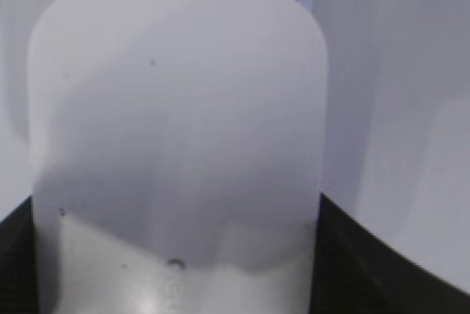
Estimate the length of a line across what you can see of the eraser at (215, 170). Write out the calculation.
Actual size ≈ 6.2 cm
Opposite edges: (34, 170), (321, 170)
Size in the image = 321 - 34 = 287 px
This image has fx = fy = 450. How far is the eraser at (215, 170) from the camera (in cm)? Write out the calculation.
Distance from the camera = focal length × actual size / size in the image = 450 × 6.2 / 287 = 9.7 cm
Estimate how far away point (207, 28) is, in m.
0.096
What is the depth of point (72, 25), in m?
0.095
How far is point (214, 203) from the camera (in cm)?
10.0
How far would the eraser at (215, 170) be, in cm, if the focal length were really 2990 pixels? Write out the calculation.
Distance from the camera = focal length × actual size / size in the image = 2990 × 6.2 / 287 = 64.6 cm
